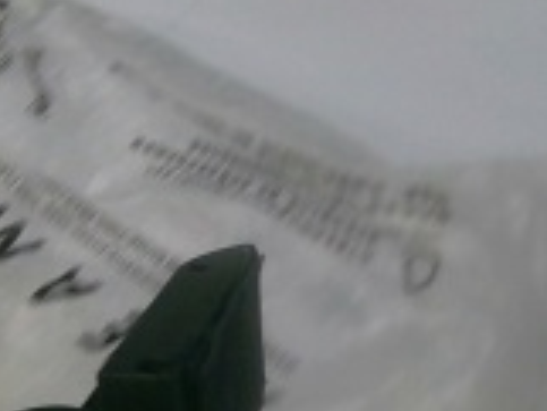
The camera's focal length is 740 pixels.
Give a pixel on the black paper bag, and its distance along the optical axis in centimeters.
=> not found
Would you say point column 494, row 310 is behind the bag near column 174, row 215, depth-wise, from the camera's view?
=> nope
